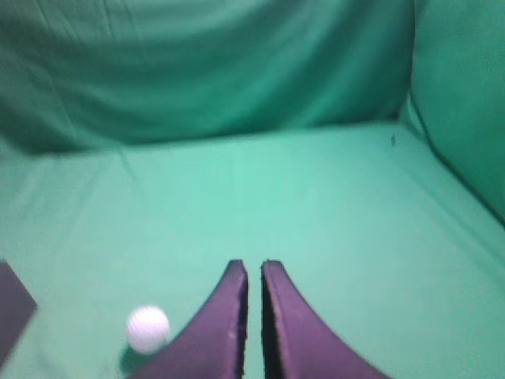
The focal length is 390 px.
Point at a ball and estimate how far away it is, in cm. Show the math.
Pixel: (147, 328)
Edge pixels: (126, 329), (170, 329)
Apparent size = 170 - 126 = 44 px
Real size: about 3.9 cm
Depth = focal length * real size / apparent size = 390 * 3.9 / 44 = 34.6 cm
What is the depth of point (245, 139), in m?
0.67
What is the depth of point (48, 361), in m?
0.37
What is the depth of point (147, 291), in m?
0.43
